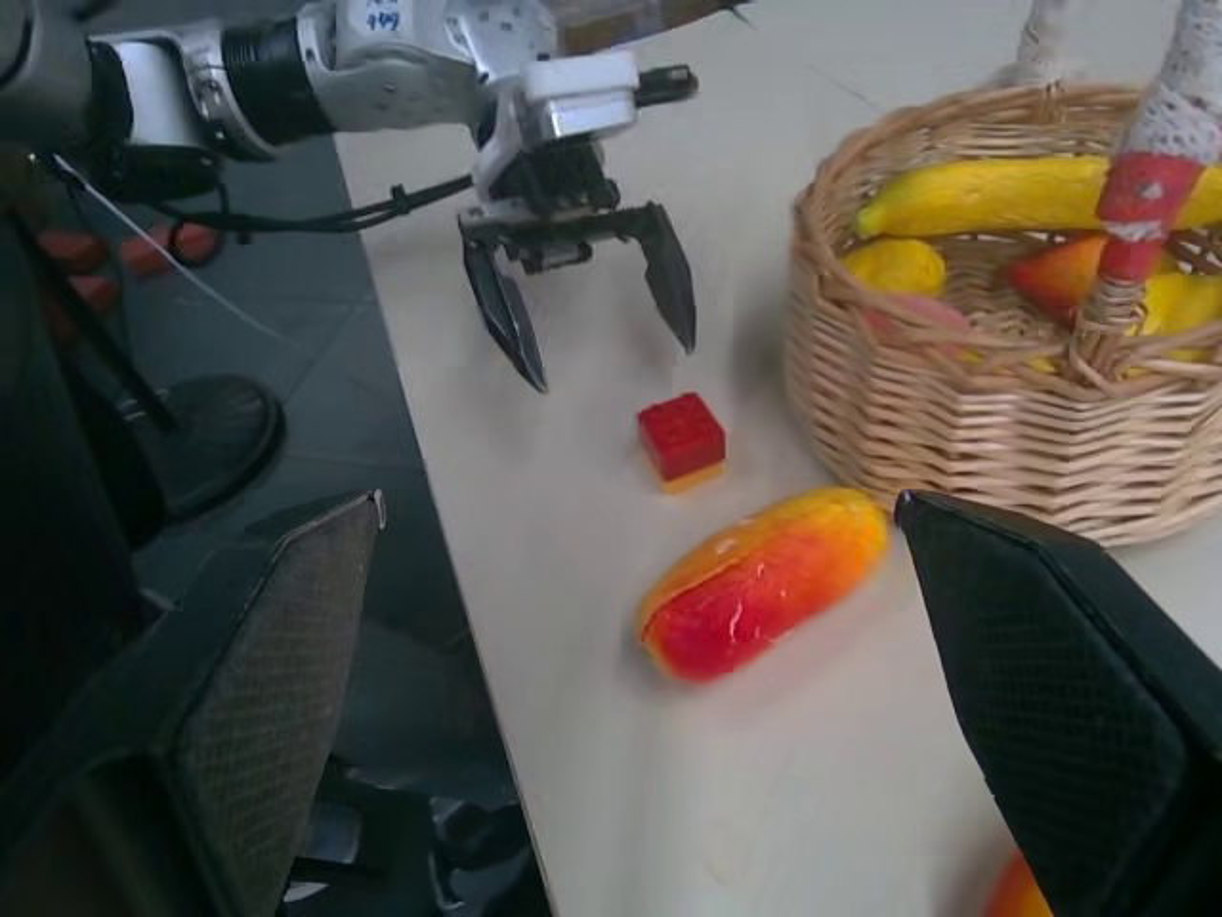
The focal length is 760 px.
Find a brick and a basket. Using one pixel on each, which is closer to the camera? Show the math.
Brick: at (682, 442), depth ≈ 32.6 cm
Basket: at (991, 430), depth ≈ 25.8 cm
Compare the depths: 25.8 < 32.6
Answer: basket
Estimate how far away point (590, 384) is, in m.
0.388
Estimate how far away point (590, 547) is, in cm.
32.7
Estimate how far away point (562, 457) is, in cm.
36.2
